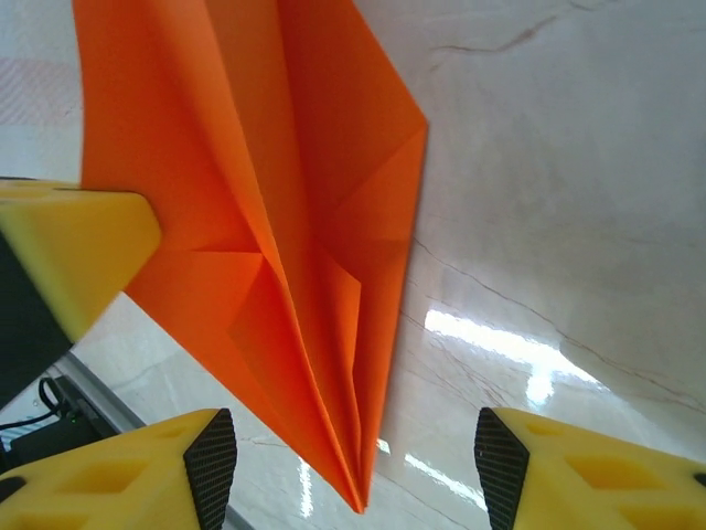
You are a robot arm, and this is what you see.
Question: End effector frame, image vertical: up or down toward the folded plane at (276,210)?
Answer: To be aimed dead at the folded plane at (276,210), I should move in my camera view up.

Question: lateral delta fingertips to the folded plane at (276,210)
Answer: The left/right gap between the gripper fingers and the folded plane at (276,210) measures 21 mm to the left.

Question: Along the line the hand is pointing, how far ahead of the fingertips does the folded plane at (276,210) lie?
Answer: The approach-axis offset between the TCP and the folded plane at (276,210) is 44 mm.

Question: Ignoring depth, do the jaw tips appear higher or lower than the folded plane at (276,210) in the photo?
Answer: The jaw tips are lower in the photo.

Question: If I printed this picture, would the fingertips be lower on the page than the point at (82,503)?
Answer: No.

